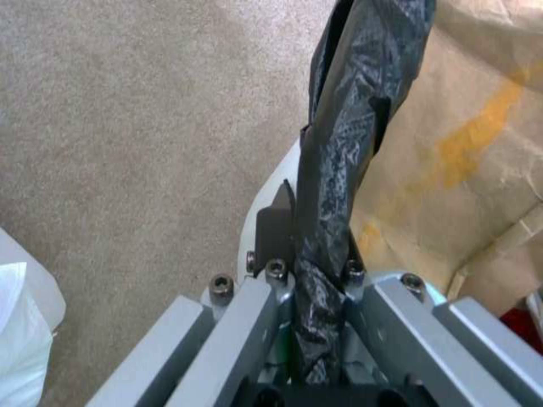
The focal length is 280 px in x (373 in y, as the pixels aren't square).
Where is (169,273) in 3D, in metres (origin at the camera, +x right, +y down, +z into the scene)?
(-0.135, 0.071, 0.367)

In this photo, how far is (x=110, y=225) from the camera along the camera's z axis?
35.0 centimetres

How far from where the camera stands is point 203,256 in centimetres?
39.0

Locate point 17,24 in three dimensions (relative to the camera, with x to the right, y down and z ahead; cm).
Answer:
(-32.8, -17.2, 35.5)

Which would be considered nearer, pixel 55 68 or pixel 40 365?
pixel 40 365

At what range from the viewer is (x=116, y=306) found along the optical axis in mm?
333

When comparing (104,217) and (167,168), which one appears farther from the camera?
(167,168)

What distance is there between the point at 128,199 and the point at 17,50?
19.5cm

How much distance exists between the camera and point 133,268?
13.78 inches

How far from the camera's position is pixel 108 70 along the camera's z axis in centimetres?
39.0

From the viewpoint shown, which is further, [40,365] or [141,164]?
[141,164]

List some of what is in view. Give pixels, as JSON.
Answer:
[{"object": "black bag", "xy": [345, 113]}]

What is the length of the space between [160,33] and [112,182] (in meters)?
0.199

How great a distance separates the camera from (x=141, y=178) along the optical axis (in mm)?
378

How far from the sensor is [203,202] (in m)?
0.407

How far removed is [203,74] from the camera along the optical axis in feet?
1.480

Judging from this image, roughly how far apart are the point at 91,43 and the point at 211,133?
189 mm

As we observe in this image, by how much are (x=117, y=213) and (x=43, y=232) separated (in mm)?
78
